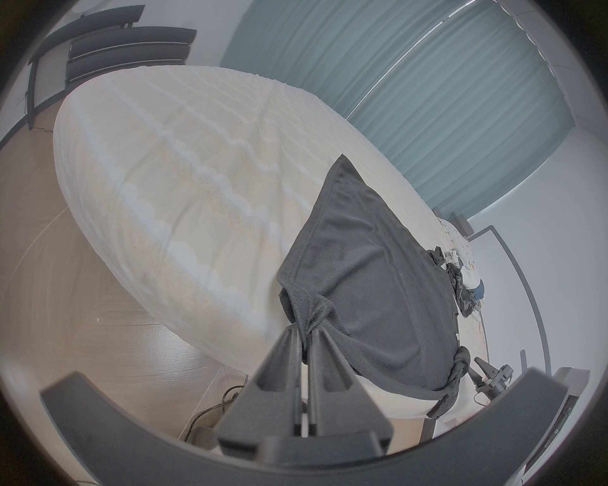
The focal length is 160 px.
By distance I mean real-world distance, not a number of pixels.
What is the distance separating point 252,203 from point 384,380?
24.5cm

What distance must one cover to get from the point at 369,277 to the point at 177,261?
0.704 ft

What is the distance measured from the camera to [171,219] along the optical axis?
11.3cm

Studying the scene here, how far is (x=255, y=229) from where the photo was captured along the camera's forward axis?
5.98 inches

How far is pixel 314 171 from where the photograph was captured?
11.11 inches

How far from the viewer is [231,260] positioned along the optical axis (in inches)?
5.04

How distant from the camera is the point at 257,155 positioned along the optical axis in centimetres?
21.1

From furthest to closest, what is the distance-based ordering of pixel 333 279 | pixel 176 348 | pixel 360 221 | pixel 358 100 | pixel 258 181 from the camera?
pixel 358 100 > pixel 176 348 > pixel 360 221 > pixel 258 181 > pixel 333 279

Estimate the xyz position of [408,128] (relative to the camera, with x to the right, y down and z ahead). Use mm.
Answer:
(958, -1045, 1151)

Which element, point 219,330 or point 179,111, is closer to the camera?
point 219,330

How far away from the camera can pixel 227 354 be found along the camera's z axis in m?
0.14

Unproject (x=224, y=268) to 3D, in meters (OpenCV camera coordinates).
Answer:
(-0.062, 0.020, 0.123)

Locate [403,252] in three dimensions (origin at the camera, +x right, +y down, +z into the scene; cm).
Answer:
(21.2, 2.0, 31.5)

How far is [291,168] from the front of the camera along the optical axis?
9.73 inches

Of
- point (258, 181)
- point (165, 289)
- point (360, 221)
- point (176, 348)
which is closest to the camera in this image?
point (165, 289)

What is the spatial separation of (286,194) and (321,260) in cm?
9.6

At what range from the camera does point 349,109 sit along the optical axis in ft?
4.02

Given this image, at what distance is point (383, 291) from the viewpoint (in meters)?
0.21

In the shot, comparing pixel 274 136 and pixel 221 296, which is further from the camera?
pixel 274 136

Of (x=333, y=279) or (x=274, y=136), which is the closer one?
(x=333, y=279)

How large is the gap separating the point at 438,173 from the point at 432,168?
0.09 meters

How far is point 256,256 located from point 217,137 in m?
0.18

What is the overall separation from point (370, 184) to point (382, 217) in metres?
0.16
